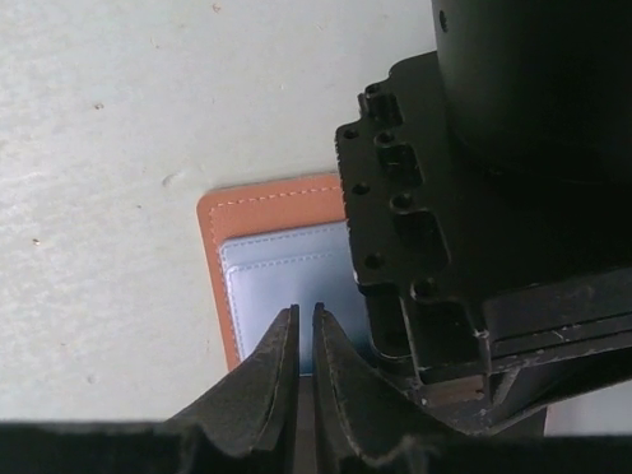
The nearer to the camera, of pixel (487, 353) and pixel (86, 84), is pixel (487, 353).
In the real scene, pixel (380, 161) and pixel (112, 268) are separated by 3.6 inches, point to point.
The distance of pixel (31, 38) from pixel (129, 288) is about 2.8 inches.
Between pixel (112, 268) and pixel (380, 161), the one closer to the camera is pixel (380, 161).
The estimated distance from pixel (487, 353) to pixel (543, 221) is 0.9 inches.
Of pixel (543, 221) and pixel (129, 288), the more distant from the viewpoint is pixel (129, 288).
Measured from the camera, pixel (31, 38) is 5.6 inches away.
